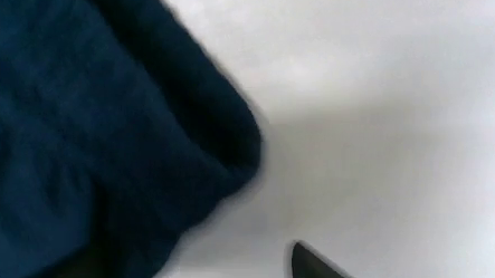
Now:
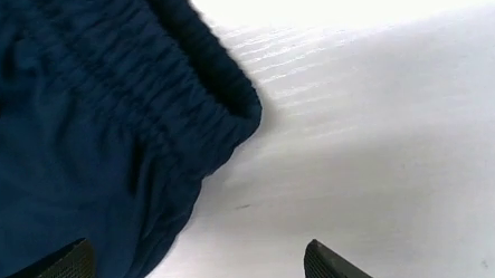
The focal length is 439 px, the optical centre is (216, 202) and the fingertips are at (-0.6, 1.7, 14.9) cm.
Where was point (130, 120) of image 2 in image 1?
[87, 165]
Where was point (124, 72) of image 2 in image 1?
[71, 105]
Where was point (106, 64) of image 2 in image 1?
[44, 94]
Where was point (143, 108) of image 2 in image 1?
[104, 153]
